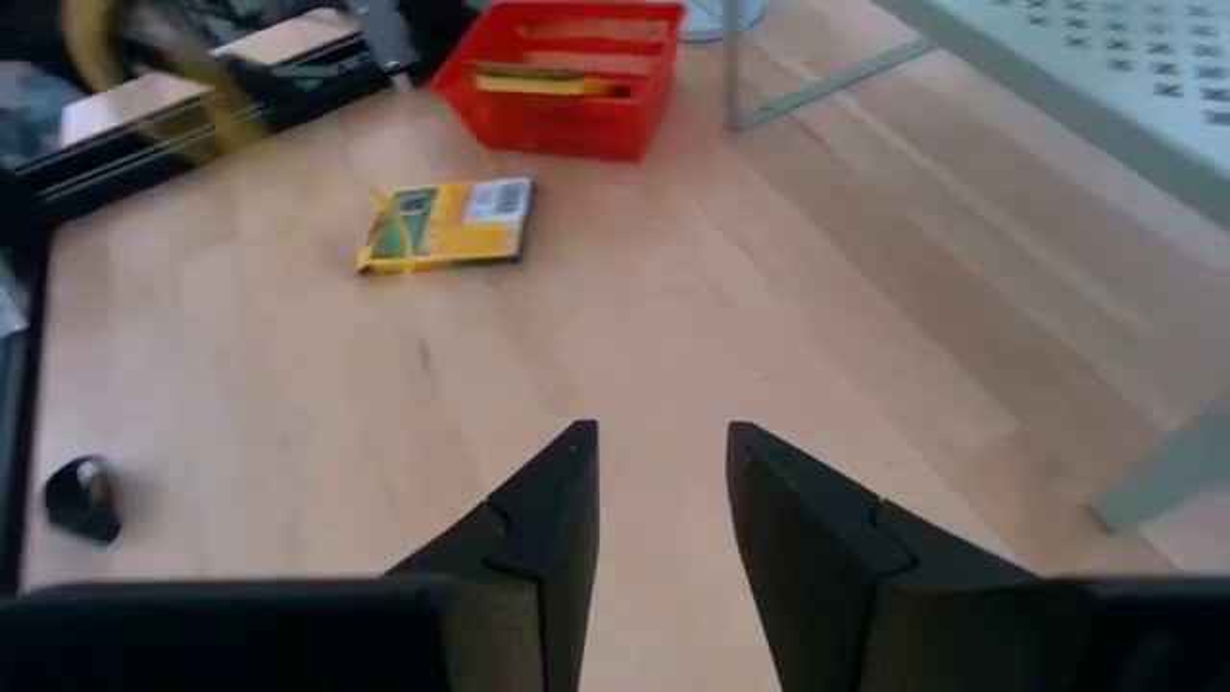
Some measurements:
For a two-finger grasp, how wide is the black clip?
34 mm
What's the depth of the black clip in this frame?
332 mm
